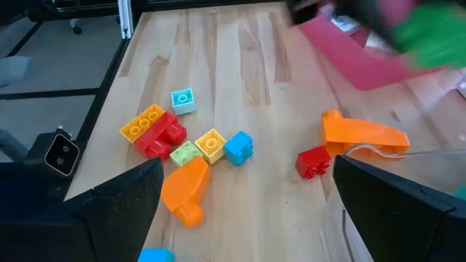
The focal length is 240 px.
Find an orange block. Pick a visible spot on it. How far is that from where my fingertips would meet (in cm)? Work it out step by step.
Where the fingertips would meet: pixel (255, 170), depth ≈ 10.9 cm
Orange block: pixel (186, 183), depth ≈ 26.3 cm
Forward = object depth - fingertip depth = 26.3 - 10.9 = 15.4 cm
Right of the fingertips ≈ -6.1 cm
Down from the fingertips ≈ 4.0 cm
Distance = sqrt(forward^2 + right^2 + down^2) = sqrt(15.4^2 + (-6.1)^2 + 4.0^2) = 17.0 cm
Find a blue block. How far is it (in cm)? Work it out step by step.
Location: (183, 104)
Opposite edges: (180, 90), (186, 113)
Span in pixels = sqrt((186 - 180)^2 + (113 - 90)^2) = 24 px
True span ≈ 3.7 cm
Distance from the camera = focal length * true span / span in pixels = 240 * 3.7 / 24 = 37.0 cm
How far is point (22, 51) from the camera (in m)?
2.037
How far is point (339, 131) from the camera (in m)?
0.291
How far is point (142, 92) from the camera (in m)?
0.402
